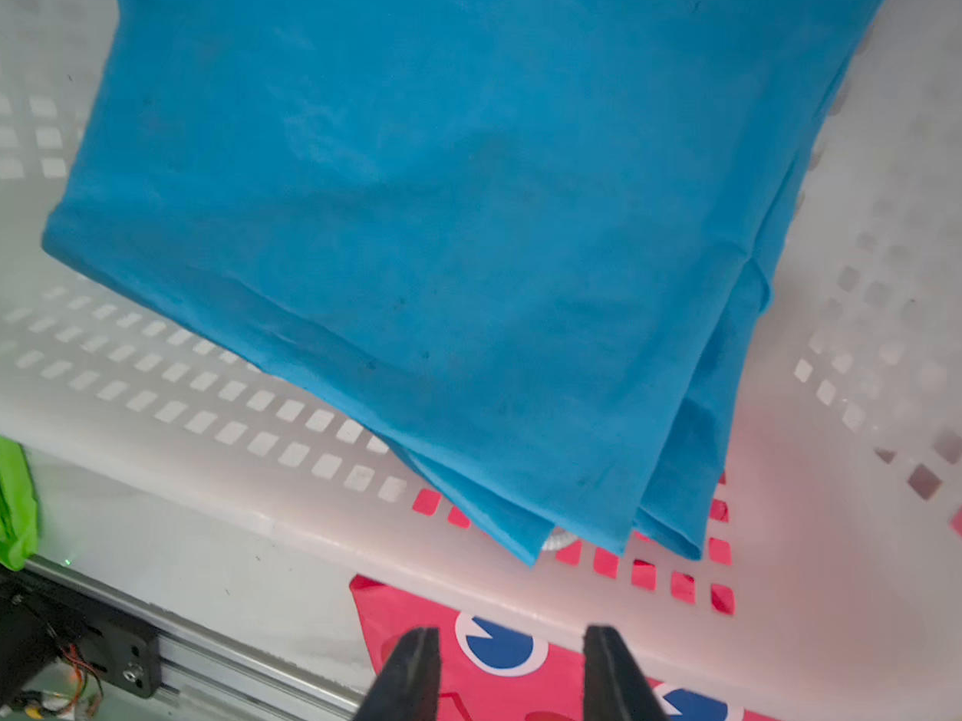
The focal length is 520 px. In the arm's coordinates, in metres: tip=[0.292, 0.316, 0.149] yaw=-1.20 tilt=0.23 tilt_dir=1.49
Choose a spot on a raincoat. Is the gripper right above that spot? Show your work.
Raincoat: pixel (470, 180)
Going straight down, the gripper lands at: (549, 529)
Error right in the picture ≈ -0.031 m
Error up in the picture ≈ 0.074 m
Picture right, in the arm's axes = (cos(yaw), sin(yaw)) = (cos(-1.20), sin(-1.20)) = (0.362, -0.932)
Picture up, in the arm's axes = (-sin(yaw), cos(yaw)) = (0.932, 0.362)
Move = error right × picture right + error up × picture up = -0.031 × (0.362, -0.932) + 0.074 × (0.932, 0.362) = (0.058, 0.056) m
Goal = tip + move = (0.292, 0.316) + (0.058, 0.056) = (0.350, 0.372) m
Length of the move = √(0.058² + 0.056²) = 0.081 m
Lined up (within 0.02 m)? 0.081 ≥ 0.02, so no
